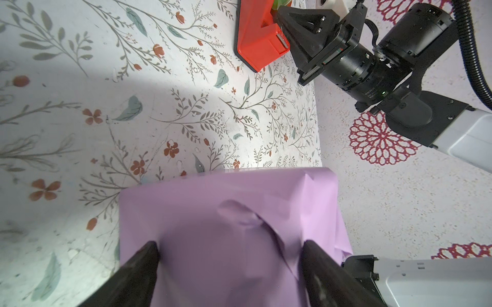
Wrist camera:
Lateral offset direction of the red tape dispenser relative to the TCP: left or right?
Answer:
right
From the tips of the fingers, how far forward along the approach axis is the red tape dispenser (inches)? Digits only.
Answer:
8.7
